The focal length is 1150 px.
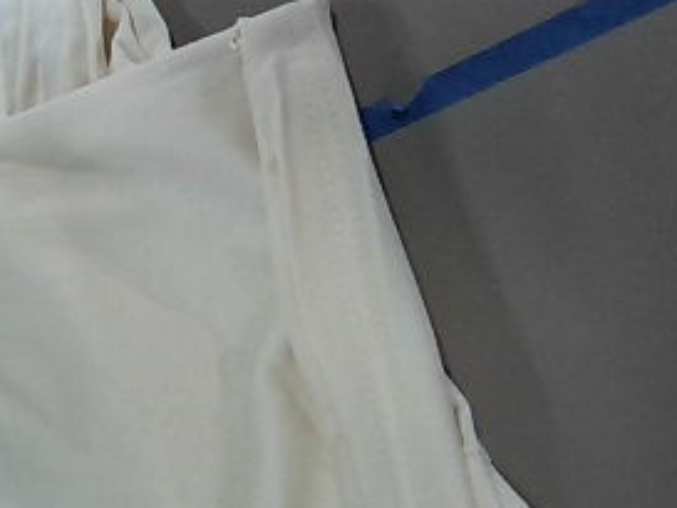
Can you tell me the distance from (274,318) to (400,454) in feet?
0.17

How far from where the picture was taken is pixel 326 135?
1.062ft

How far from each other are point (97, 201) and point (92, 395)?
61mm

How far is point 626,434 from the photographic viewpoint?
1.031ft

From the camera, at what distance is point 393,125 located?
32.9 centimetres

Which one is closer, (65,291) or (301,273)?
(301,273)

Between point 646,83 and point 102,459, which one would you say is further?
point 102,459

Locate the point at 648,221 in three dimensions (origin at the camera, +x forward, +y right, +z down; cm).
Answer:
(30.6, 7.8, -0.9)

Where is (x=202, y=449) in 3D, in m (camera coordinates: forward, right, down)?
(0.349, -0.041, 0.058)

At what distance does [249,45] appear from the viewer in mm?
327

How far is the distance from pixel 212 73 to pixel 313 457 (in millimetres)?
114

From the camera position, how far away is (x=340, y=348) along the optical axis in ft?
1.07

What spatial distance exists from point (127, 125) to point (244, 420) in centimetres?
9.4

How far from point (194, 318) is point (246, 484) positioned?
0.164 ft

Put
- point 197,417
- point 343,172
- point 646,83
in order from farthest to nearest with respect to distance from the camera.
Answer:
point 197,417, point 343,172, point 646,83

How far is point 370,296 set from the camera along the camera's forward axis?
0.32 m

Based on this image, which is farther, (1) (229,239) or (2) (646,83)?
(1) (229,239)

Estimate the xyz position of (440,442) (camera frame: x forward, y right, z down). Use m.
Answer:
(0.320, 0.026, 0.049)

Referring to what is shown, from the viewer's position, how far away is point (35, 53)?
360mm

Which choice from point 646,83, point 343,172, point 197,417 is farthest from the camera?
point 197,417

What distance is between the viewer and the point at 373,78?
0.33 m

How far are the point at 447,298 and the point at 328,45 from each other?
0.255 ft

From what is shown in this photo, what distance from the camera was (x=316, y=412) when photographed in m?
0.33
